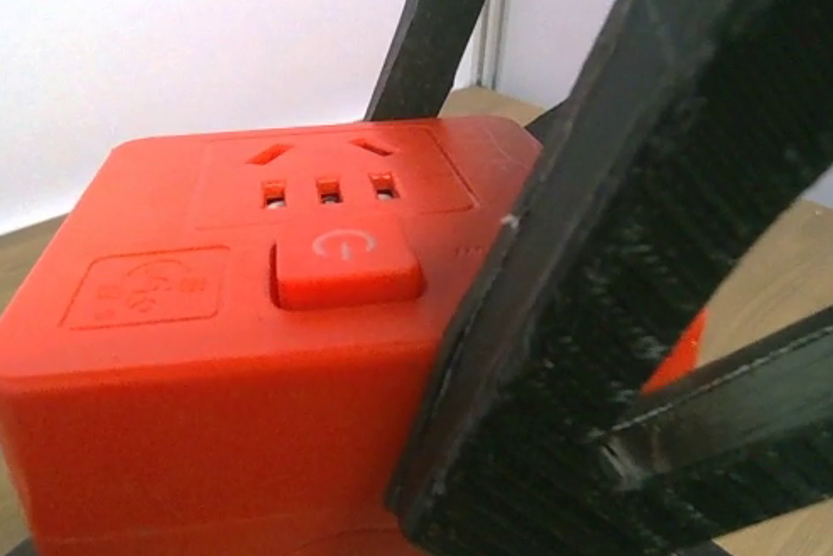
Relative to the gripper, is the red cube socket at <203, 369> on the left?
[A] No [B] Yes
B
